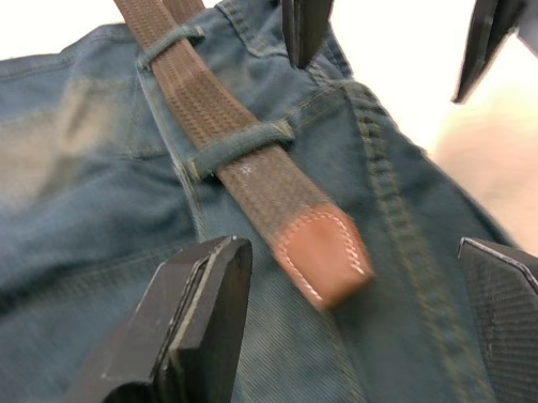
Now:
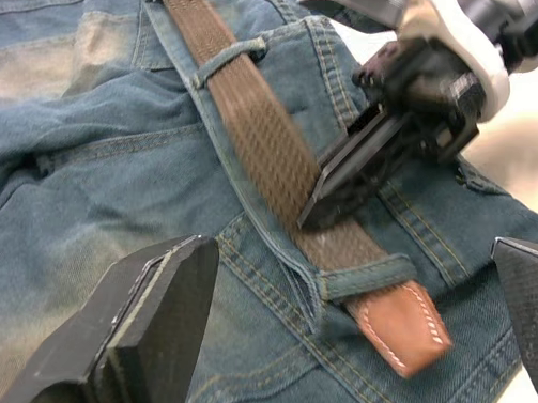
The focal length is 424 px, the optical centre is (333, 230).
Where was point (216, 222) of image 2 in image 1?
hidden
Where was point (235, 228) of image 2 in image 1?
hidden
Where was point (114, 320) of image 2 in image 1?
on the gripper
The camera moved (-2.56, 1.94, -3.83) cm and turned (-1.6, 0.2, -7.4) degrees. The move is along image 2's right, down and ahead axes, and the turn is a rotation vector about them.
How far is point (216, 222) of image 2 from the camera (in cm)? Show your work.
Match in image 1: hidden, so can't triangulate
Estimated depth ~ 24.0 cm
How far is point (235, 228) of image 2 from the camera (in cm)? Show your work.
Match in image 1: hidden, so can't triangulate
Estimated depth ~ 23.6 cm
